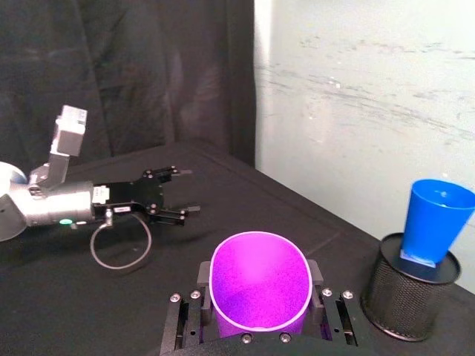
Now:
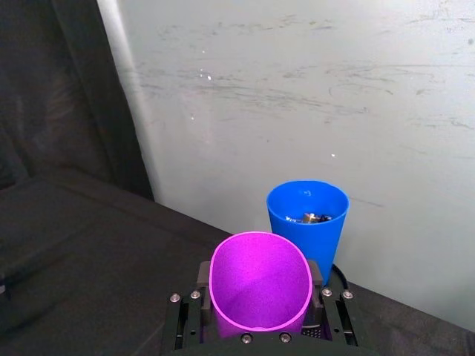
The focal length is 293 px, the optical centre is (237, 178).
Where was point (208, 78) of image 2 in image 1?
[337, 86]
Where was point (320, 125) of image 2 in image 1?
[439, 145]
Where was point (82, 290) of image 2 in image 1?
[227, 229]
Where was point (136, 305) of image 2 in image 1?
hidden
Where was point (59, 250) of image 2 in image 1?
[206, 199]
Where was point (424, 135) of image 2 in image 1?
out of view
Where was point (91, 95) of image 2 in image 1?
[233, 85]
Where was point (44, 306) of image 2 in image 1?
[203, 232]
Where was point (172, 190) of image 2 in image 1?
[272, 177]
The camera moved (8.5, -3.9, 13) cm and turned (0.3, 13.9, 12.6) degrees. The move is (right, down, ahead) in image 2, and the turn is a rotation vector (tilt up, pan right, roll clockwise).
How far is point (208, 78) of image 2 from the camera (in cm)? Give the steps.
Match in image 1: (337, 86)
Lens distortion: small
Corrected for the turn = (337, 86) rotated by (-0.3, -13.9, -12.6) degrees = (242, 80)
Parallax in x = 242 - 208 = 34 px
Pixels from centre = 242 - 237 = 5 px
Depth = (focal length · move right - pixels from centre · move ahead) / parallax = (293 · 8.5 - 5 · 13) / 34 = (2490.5 - 65) / 34 = 2425.5 / 34 = 71.3 cm
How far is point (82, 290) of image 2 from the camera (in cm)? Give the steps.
Match in image 1: (227, 229)
Lens distortion: small
Corrected for the turn = (227, 229) rotated by (-0.3, -13.9, -12.6) degrees = (167, 241)
Parallax in x = 167 - 82 = 85 px
Pixels from centre = 167 - 237 = -70 px
Depth = (focal length · move right - pixels from centre · move ahead) / parallax = (293 · 8.5 - (-70) · 13) / 85 = (2490.5 - (-910)) / 85 = 3400.5 / 85 = 40.0 cm
